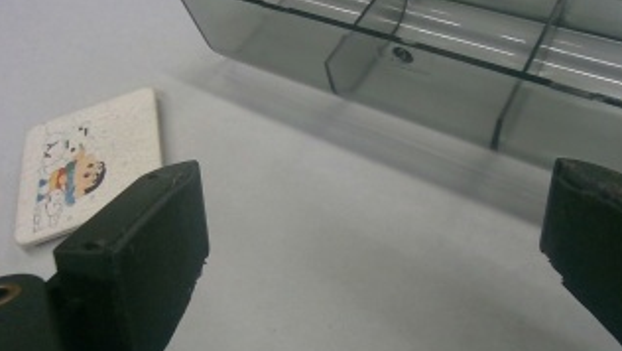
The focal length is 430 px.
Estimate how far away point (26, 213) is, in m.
0.156
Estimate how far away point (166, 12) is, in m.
0.210
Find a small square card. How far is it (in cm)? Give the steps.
Location: (91, 150)
Edge pixels: (20, 191), (158, 140)
Apparent size = √((158 − 20)² + (191 − 140)²) = 147 px
Actual size ≈ 5.6 cm
Depth = focal length × actual size / apparent size = 430 × 5.6 / 147 = 16.4 cm
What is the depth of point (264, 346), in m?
0.126
